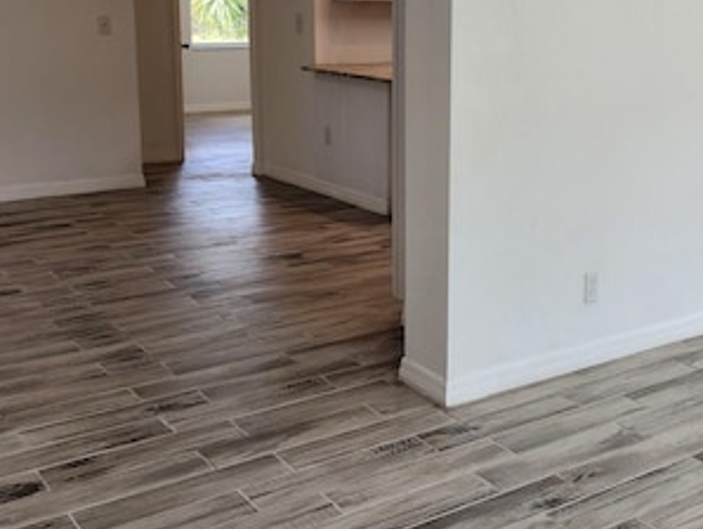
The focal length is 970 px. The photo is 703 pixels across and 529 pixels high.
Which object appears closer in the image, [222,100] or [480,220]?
[480,220]

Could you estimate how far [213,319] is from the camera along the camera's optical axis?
450 centimetres

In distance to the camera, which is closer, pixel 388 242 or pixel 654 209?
pixel 654 209

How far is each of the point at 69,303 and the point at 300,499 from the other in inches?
86.4

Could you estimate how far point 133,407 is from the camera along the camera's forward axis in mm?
3631

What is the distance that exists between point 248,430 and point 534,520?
3.49 feet

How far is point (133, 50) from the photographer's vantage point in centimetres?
718

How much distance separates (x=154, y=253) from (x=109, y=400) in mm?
1970

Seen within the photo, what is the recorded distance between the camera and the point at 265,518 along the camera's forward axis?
9.45 feet

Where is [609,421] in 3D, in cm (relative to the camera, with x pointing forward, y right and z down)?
(338, 90, 54)

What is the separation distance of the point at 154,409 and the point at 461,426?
109cm

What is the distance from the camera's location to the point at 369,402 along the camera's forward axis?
3601 mm

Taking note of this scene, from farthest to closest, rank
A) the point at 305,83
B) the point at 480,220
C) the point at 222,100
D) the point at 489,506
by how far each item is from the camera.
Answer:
the point at 222,100, the point at 305,83, the point at 480,220, the point at 489,506

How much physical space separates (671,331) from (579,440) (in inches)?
41.1

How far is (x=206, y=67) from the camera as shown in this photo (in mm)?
11887

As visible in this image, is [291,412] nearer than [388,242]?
Yes

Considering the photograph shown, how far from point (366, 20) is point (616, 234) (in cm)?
390

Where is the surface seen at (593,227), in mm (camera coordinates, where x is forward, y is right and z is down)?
(3718, 941, -141)

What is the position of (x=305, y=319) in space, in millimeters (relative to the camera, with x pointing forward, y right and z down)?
(4473, -199, 241)

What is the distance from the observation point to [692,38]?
3745 mm

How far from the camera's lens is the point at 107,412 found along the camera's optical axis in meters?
3.60

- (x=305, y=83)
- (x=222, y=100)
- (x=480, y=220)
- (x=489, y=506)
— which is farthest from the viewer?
(x=222, y=100)

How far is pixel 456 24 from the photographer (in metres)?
3.19
